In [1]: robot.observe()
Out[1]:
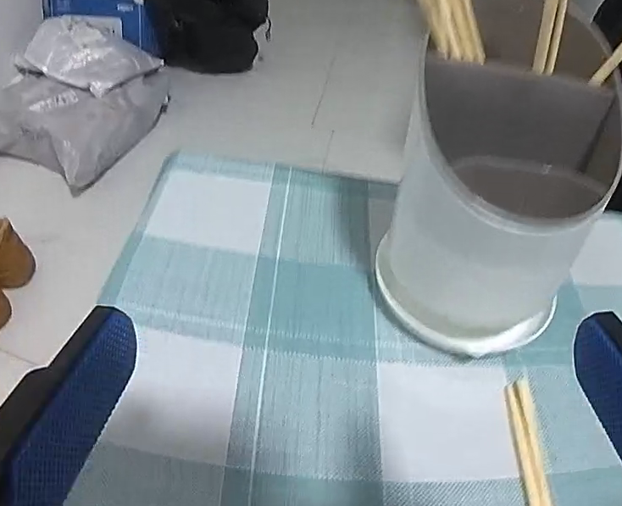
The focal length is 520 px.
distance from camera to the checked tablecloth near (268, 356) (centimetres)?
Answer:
27.4
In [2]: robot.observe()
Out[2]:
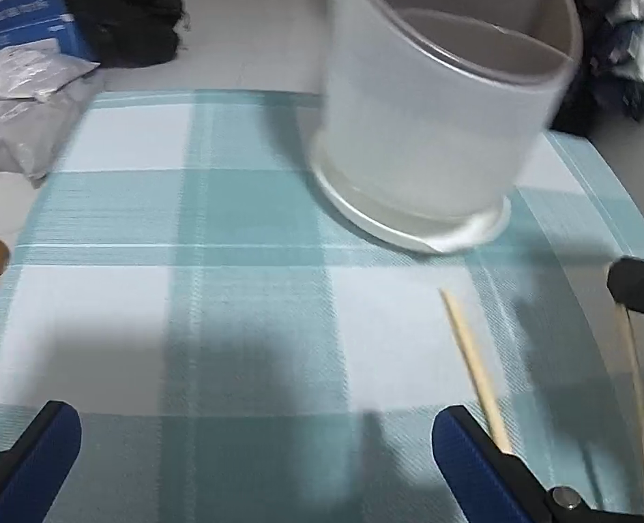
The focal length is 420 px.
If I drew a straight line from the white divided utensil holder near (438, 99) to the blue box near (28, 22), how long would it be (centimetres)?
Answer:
117.6
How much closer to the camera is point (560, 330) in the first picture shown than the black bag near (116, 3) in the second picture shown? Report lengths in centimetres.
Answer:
58.0
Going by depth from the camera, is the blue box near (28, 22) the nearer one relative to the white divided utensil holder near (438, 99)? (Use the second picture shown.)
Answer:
No
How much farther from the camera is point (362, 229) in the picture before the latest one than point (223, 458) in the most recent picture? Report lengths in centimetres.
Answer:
22.1
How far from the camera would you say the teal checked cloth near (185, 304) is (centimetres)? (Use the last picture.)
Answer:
17.2
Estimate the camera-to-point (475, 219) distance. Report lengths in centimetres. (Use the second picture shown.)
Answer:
20.1
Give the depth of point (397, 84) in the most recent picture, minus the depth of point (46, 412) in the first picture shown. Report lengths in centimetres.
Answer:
6.9
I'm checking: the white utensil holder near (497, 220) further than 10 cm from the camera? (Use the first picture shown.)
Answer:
Yes
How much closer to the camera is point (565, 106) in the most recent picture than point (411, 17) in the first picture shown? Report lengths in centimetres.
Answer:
151.8
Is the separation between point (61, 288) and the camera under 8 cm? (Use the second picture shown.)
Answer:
No
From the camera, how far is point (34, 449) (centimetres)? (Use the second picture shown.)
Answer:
6.9
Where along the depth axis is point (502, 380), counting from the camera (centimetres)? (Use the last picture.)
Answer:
17.5
